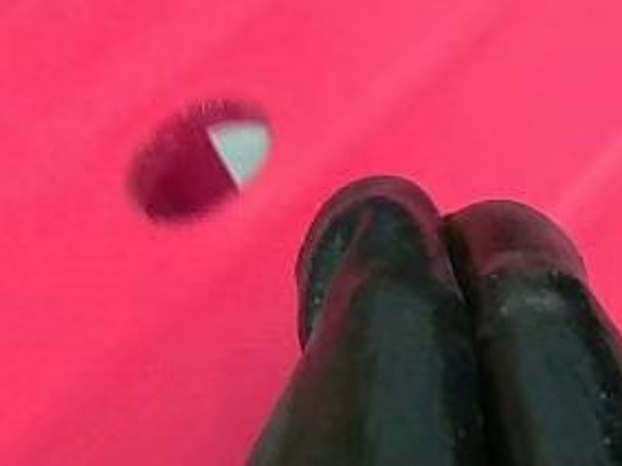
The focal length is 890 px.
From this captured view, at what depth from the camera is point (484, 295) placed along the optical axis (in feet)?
0.228

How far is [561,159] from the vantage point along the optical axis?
169 mm

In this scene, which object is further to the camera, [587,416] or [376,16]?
[376,16]

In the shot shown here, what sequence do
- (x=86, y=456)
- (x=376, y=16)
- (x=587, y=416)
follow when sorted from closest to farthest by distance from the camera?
(x=587, y=416)
(x=86, y=456)
(x=376, y=16)

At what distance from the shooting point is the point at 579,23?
0.612 feet

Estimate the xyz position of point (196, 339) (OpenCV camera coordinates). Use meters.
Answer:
(-0.022, 0.020, 0.174)

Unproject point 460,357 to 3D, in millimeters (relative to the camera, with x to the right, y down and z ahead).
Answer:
(11, 9, 63)

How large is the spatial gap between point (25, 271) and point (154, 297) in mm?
33

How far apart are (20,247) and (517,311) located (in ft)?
0.514

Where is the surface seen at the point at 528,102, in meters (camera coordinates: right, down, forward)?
(0.045, -0.027, 0.180)

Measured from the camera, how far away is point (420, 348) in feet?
0.205

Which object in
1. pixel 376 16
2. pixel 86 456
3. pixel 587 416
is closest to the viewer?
pixel 587 416

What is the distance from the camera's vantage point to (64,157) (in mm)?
213

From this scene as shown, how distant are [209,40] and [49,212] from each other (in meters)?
0.056

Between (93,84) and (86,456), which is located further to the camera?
(93,84)

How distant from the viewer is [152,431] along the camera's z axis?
166 mm

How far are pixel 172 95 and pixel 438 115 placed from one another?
0.066 metres

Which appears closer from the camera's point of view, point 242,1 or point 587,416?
point 587,416

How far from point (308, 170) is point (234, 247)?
0.023 meters

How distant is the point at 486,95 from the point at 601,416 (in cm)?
13.4

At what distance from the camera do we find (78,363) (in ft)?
0.588

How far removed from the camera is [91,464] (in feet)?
0.544

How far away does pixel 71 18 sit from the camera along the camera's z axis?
242 millimetres
